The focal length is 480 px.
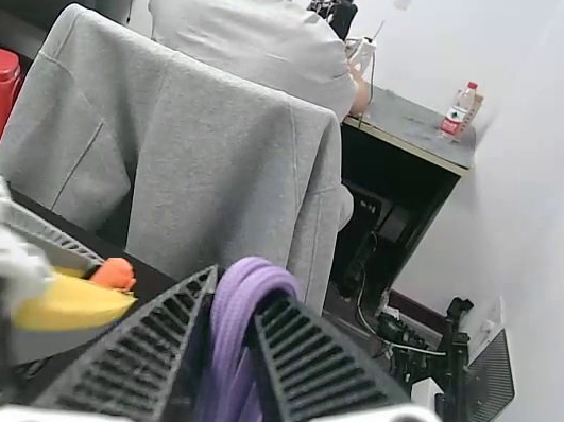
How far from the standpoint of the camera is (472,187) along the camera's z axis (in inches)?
74.70

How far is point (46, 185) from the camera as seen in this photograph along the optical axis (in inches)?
32.74

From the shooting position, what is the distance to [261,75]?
0.89 m

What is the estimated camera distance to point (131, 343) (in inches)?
3.79

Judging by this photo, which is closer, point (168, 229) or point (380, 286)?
point (168, 229)

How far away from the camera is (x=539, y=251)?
1.58 metres

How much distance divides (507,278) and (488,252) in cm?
18.3

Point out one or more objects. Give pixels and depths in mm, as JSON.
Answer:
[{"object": "chair", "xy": [190, 155], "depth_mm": 763}]

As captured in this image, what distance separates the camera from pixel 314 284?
0.87m

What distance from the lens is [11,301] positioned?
0.20 m

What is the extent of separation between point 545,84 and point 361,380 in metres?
1.97

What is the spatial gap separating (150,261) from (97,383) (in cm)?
78.8

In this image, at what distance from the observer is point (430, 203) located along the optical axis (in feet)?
6.49

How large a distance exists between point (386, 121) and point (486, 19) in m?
0.57

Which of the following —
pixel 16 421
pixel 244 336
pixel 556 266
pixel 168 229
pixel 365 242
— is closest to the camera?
pixel 16 421

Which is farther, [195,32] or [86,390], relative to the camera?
[195,32]

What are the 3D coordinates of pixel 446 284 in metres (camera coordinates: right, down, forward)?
(0.682, 0.305, 2.054)

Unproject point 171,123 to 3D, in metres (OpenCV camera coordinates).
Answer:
(-0.175, -0.139, 0.752)
